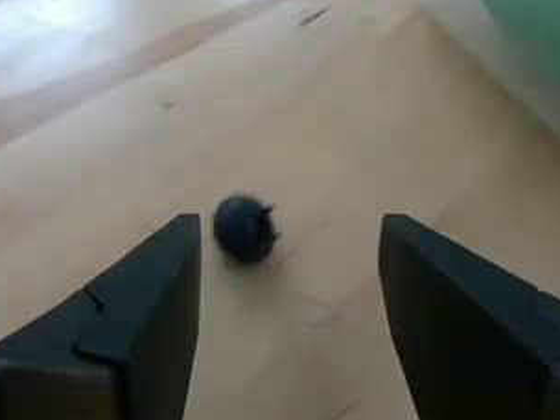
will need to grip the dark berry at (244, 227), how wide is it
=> around 16 mm
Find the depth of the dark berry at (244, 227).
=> around 139 mm
